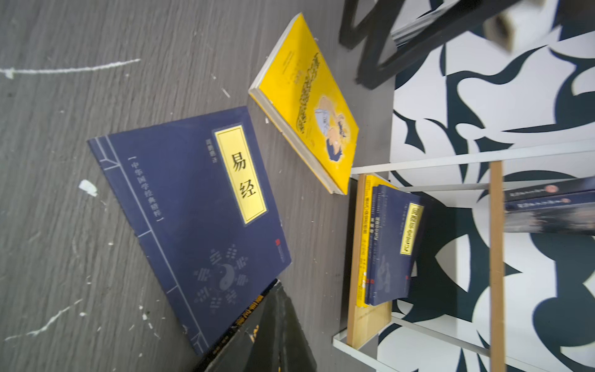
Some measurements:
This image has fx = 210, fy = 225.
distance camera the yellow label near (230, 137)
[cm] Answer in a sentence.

Looking through the camera, the yellow label near (230, 137) is about 20.5 centimeters away.

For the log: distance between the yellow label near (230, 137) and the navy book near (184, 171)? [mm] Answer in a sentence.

The yellow label near (230, 137) and the navy book near (184, 171) sit about 53 millimeters from each other.

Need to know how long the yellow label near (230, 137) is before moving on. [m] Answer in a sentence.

Based on the photo, the length of the yellow label near (230, 137) is estimated at 0.092 meters.

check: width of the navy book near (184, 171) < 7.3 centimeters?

no

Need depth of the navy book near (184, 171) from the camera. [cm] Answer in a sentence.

From the viewpoint of this photo, the navy book near (184, 171) is 17.8 centimeters away.

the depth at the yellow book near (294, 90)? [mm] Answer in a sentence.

Along the camera's viewing axis, the yellow book near (294, 90) is 268 millimeters out.

